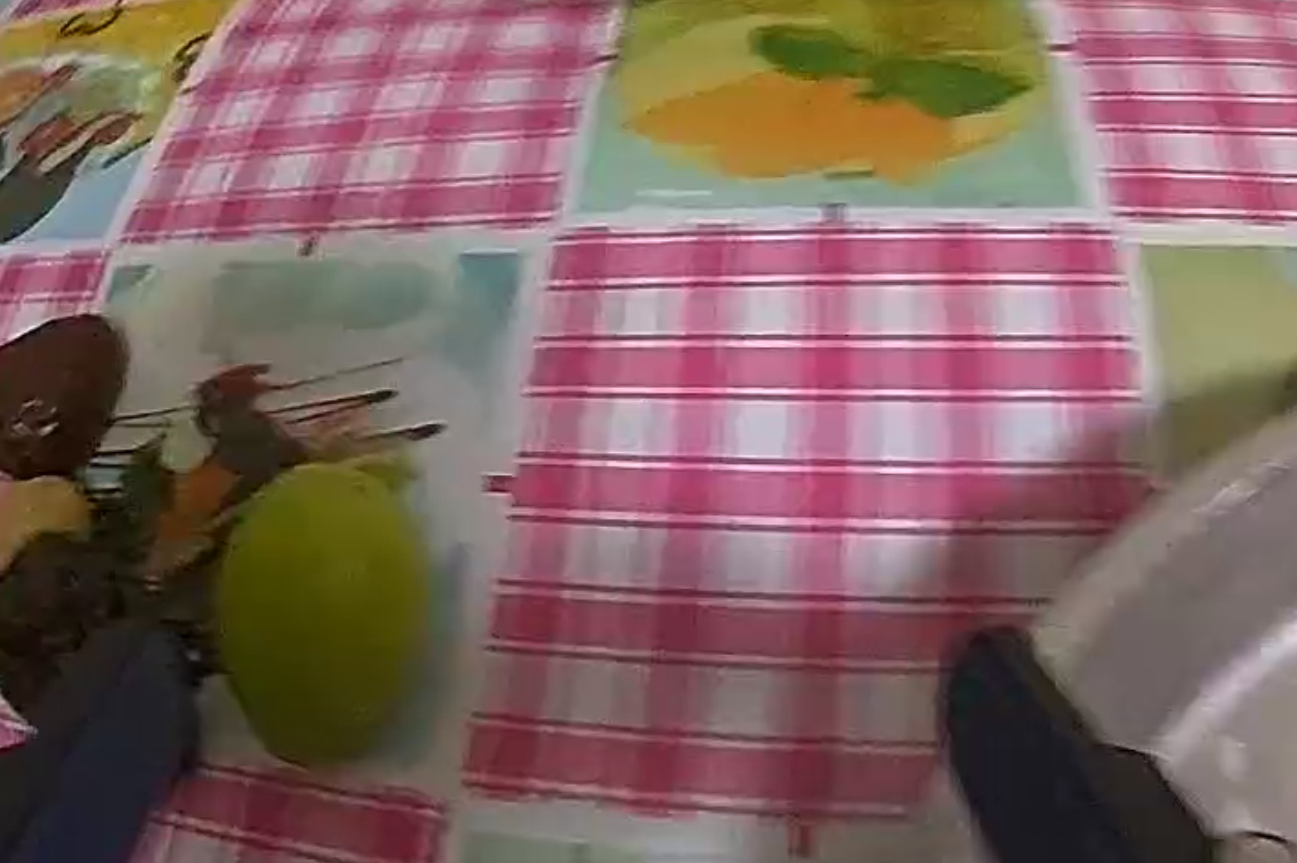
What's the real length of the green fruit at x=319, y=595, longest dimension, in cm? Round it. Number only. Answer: 5
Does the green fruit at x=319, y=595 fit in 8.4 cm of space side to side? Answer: yes
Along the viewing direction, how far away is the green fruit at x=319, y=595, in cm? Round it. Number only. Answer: 18
